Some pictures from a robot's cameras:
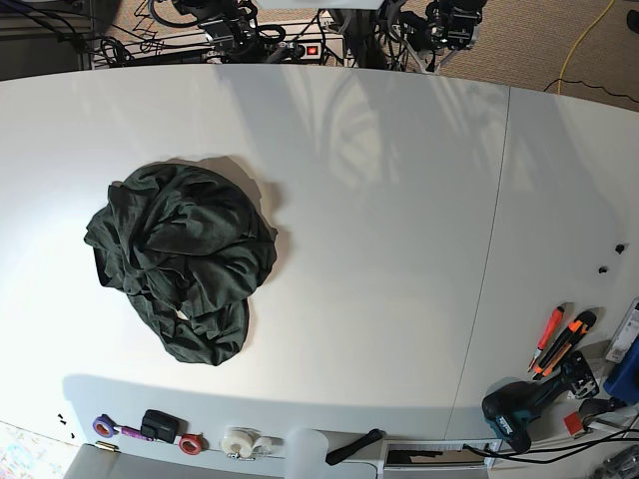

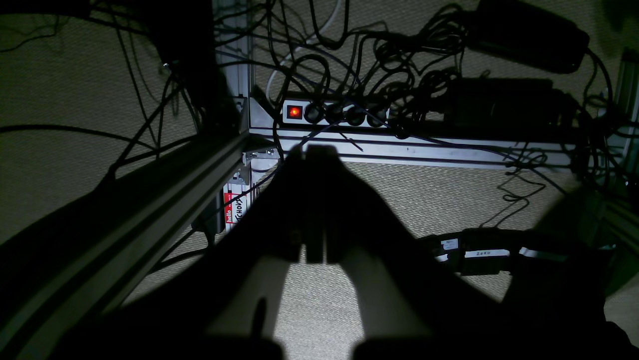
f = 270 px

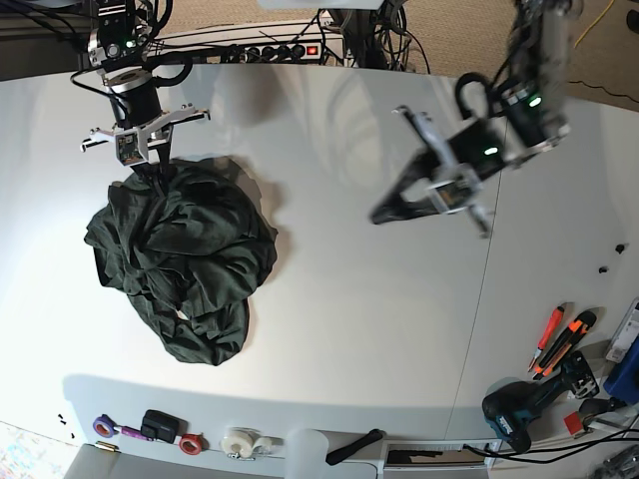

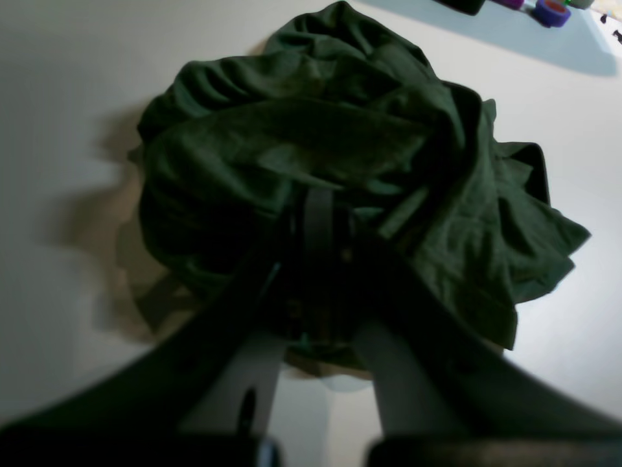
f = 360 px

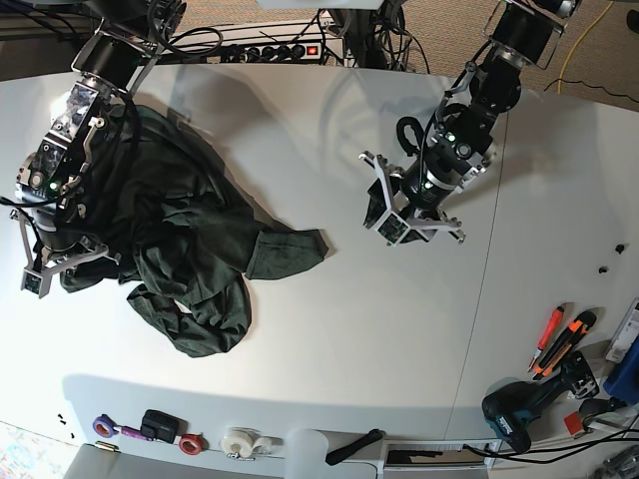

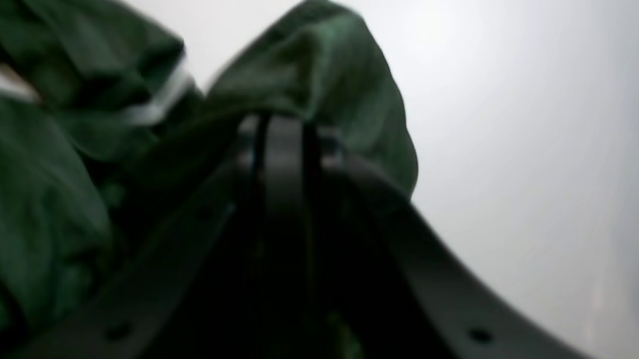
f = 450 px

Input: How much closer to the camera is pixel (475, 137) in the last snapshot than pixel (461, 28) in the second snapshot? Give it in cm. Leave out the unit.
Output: 24.4
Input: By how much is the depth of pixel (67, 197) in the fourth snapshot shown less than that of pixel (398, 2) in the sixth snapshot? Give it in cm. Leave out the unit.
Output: 6.8
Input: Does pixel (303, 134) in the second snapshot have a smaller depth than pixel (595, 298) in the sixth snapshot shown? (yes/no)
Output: No
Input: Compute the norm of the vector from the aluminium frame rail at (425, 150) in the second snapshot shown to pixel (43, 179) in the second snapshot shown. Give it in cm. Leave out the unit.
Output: 92.0
